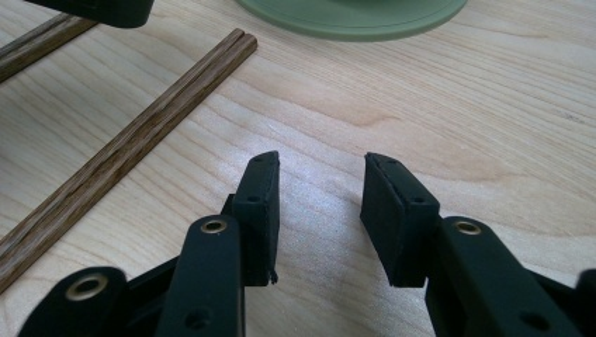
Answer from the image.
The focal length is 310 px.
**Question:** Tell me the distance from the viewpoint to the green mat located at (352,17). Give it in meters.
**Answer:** ~0.163 metres

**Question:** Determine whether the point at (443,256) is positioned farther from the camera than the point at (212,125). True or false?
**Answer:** false

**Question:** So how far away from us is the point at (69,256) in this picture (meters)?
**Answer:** ~0.102 metres

